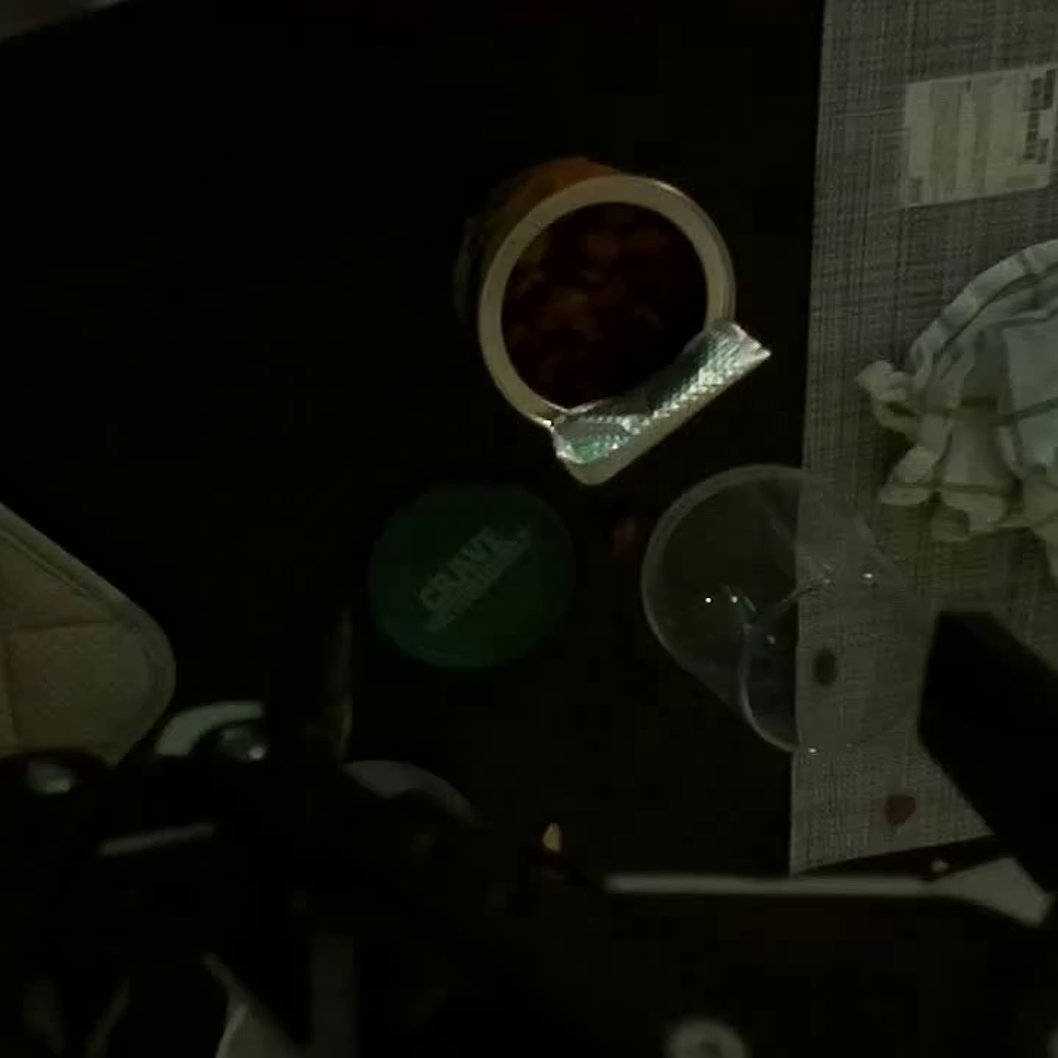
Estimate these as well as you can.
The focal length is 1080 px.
[INFO] required jaw opening for the green lid at (472, 578): 3.5 in.
